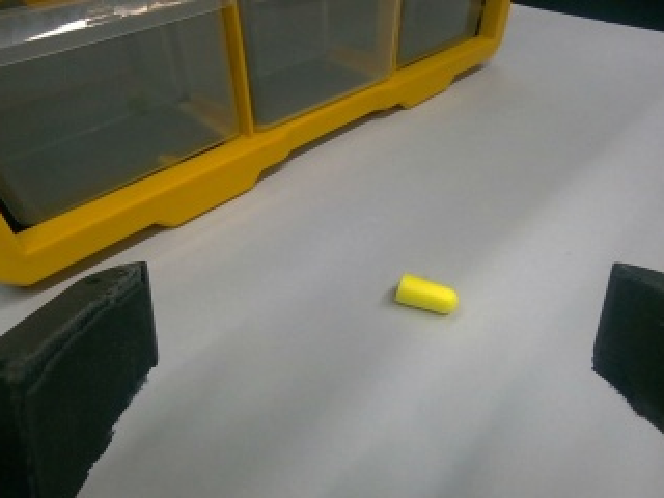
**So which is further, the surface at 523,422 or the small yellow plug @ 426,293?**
small yellow plug @ 426,293

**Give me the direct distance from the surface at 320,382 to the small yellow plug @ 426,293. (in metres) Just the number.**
0.056

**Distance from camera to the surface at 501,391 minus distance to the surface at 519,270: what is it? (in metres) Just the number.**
-0.045

